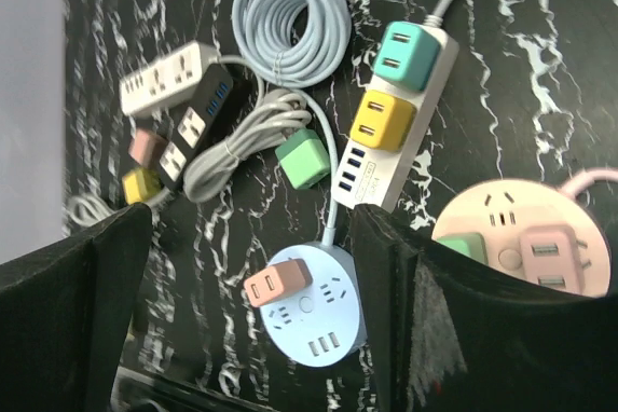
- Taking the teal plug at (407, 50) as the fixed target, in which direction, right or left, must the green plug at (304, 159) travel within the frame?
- right
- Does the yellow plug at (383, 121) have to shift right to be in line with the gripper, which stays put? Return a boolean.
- false
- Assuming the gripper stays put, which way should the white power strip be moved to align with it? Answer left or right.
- left
